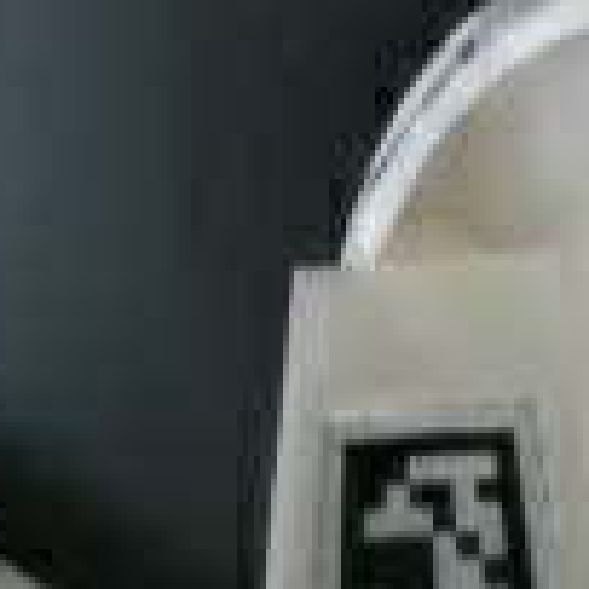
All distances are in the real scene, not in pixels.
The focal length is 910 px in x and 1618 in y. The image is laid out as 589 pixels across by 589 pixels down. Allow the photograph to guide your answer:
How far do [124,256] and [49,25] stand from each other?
26 millimetres

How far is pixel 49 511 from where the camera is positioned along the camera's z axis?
180mm

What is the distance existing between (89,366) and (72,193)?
1.9 cm

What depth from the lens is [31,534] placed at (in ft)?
0.594

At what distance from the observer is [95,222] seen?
0.556ft

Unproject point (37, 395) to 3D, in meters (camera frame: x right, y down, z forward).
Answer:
(-0.048, 0.010, 0.177)

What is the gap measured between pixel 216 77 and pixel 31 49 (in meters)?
0.033

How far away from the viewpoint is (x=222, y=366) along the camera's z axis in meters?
0.170

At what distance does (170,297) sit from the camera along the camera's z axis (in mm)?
169

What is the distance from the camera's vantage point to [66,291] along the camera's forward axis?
0.566ft

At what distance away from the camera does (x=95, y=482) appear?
17.8 cm

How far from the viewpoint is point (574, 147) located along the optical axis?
134mm

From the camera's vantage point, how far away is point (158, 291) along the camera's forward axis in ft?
0.556

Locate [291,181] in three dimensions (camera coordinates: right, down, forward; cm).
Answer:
(-0.1, -1.1, 16.2)

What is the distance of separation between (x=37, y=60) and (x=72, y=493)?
0.152 feet

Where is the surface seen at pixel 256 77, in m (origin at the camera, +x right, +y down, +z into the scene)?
(-0.007, -0.021, 0.160)

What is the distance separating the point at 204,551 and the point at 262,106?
1.95 inches
